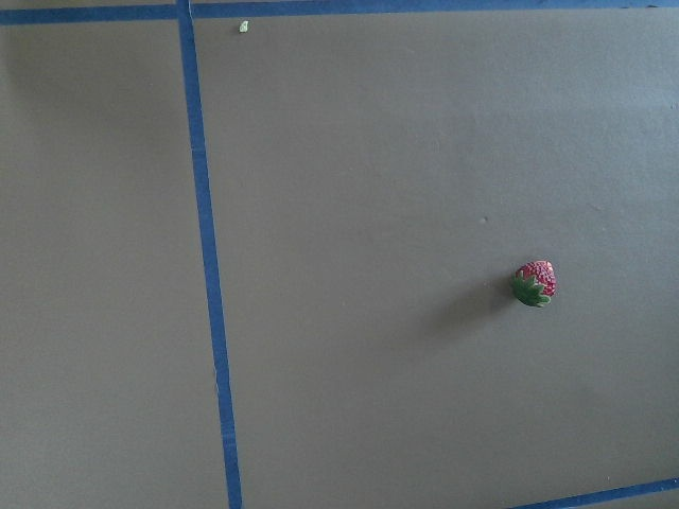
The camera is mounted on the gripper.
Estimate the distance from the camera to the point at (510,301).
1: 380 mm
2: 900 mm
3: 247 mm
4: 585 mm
1
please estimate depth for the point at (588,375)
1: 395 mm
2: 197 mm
1
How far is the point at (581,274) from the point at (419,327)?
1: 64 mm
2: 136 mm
2
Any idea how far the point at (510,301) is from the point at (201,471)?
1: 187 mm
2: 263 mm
2
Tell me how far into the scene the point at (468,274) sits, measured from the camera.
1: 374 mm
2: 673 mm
1
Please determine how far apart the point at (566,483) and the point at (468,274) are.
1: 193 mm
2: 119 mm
1
